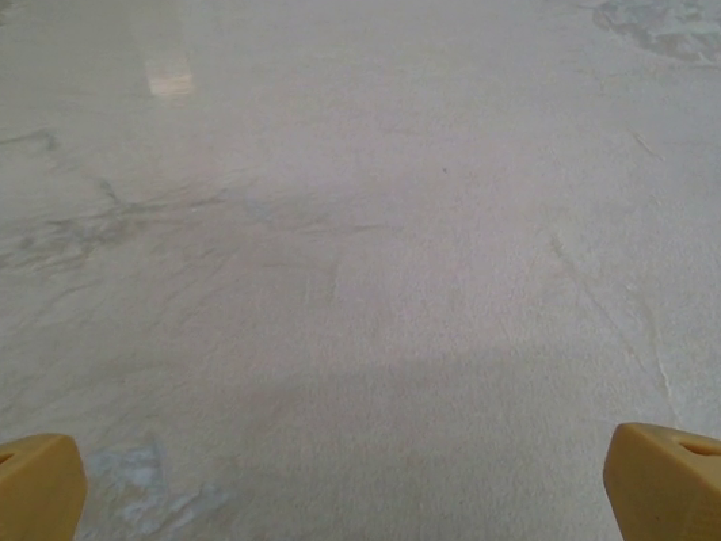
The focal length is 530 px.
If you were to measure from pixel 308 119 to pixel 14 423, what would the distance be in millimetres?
163

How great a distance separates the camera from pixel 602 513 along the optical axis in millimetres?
143

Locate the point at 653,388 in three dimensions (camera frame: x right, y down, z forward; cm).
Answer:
(8.9, 3.6, 16.4)

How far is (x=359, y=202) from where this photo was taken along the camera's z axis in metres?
0.207

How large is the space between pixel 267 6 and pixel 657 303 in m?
0.251

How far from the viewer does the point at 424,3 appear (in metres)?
0.299

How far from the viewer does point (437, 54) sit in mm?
268

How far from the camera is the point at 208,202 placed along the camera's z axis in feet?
0.677

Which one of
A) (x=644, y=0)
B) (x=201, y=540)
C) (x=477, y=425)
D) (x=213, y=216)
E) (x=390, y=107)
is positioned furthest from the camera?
(x=644, y=0)

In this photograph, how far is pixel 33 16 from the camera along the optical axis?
0.290 metres

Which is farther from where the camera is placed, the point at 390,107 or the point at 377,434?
the point at 390,107

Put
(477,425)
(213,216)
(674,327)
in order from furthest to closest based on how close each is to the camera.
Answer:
(213,216)
(674,327)
(477,425)

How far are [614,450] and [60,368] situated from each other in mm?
156

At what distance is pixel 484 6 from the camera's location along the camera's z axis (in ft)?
0.979

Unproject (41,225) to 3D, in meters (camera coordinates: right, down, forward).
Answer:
(-0.124, -0.017, 0.198)

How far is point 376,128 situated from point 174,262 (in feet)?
0.346

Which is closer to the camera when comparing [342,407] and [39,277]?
[342,407]

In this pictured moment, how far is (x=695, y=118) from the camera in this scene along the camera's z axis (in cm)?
24.1

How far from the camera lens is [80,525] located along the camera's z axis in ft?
0.449

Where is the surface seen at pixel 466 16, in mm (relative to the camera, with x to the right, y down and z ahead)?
(59, -140, 291)

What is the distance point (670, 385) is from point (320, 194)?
5.34 inches

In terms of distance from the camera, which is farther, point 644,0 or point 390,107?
point 644,0

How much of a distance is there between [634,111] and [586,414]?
154mm
